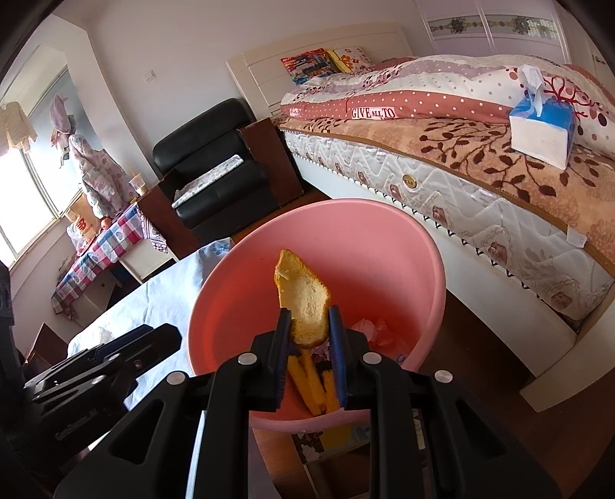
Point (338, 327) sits 0.101 metres from the camera.
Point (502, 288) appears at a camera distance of 0.345 metres.
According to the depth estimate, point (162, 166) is 1.470 metres from the camera.
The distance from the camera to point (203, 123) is 1.467 metres.
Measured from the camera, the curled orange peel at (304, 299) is 0.140 metres away.
